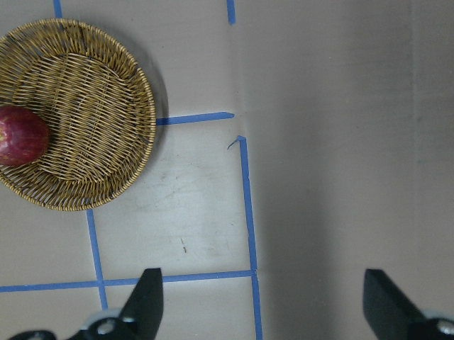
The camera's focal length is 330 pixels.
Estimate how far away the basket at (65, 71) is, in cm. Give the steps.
True span ~ 24.9 cm
Edges: (78, 21), (78, 210)
Apparent span = 210 - 21 = 189 px
Distance from the camera = focal length * true span / apparent span = 330 * 24.9 / 189 = 43.5 cm
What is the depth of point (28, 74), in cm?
45.4
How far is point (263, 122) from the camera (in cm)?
46.0
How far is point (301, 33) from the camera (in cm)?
44.1
